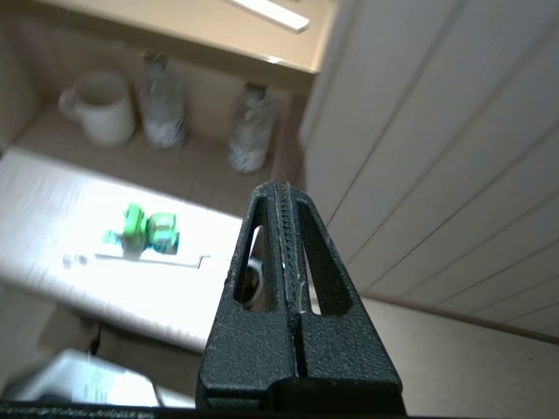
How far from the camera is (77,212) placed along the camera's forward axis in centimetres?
59.6

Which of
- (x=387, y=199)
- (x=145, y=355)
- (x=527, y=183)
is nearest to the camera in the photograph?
(x=527, y=183)

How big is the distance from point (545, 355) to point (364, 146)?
1.241 meters

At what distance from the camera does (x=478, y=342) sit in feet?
4.675

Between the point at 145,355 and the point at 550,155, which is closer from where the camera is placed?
the point at 550,155

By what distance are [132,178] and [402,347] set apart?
114.5 centimetres

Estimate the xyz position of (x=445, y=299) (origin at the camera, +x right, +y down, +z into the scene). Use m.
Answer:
(0.550, 0.303, 1.302)

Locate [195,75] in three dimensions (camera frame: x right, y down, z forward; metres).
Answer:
(-0.138, -0.220, 0.606)

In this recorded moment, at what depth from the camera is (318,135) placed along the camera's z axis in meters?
0.740

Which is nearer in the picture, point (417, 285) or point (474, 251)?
point (474, 251)

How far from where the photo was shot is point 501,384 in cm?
136.4

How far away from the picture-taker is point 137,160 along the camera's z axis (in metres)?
0.667

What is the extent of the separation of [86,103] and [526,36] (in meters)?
0.674

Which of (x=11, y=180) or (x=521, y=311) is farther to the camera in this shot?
(x=521, y=311)

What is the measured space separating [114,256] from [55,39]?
1.262ft

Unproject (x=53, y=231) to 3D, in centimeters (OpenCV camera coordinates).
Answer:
(-36.4, 3.6, 57.3)

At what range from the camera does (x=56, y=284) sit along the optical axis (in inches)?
21.11

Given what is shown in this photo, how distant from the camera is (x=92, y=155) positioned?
65.8 cm

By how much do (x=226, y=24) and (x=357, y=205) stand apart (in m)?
0.620

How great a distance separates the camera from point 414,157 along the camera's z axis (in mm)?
747

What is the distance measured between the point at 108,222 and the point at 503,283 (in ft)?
3.504

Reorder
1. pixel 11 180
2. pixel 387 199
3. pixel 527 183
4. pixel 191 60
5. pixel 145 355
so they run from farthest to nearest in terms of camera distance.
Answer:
pixel 145 355, pixel 387 199, pixel 527 183, pixel 11 180, pixel 191 60

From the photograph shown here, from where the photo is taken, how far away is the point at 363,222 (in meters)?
0.986
